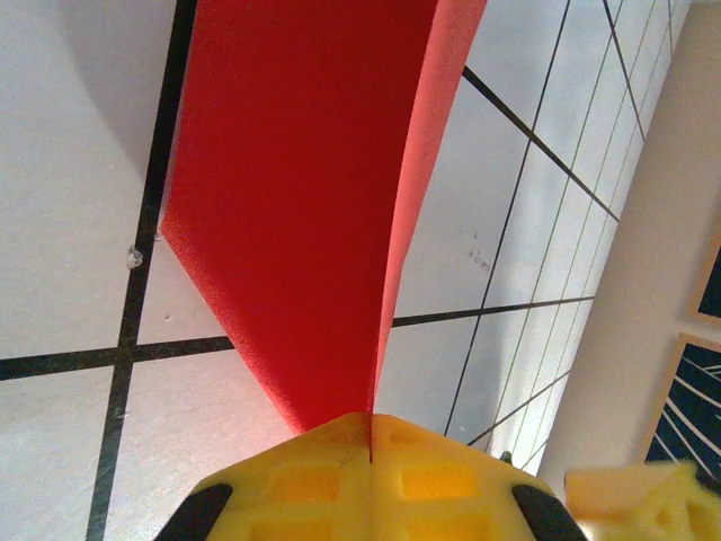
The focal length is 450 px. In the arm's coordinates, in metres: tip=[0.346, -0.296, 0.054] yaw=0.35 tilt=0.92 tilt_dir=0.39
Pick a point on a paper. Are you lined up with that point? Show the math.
Paper: at (304, 203)
Going straight down, the gripper lands at: (234, 361)
Offset right in the image ≈ 0.024 m
Offset up in the image ≈ 0.038 m
Image right, in the arm's axes = (cos(yaw), sin(yaw)) = (cos(0.35), sin(0.35)) = (0.939, 0.343)
Image up, in the arm's axes = (-sin(yaw), cos(yaw)) = (-0.343, 0.939)
Move = offset right × image right + offset up × image up = 0.024 × (0.939, 0.343) + 0.038 × (-0.343, 0.939) = (0.010, 0.044) m
Target = tip + move = (0.346, -0.296) + (0.010, 0.044) = (0.356, -0.252) m
Length of the move = √(0.010² + 0.044²) = 0.045 m
Lined up (within 0.02 m)? 0.045 ≥ 0.02, so no
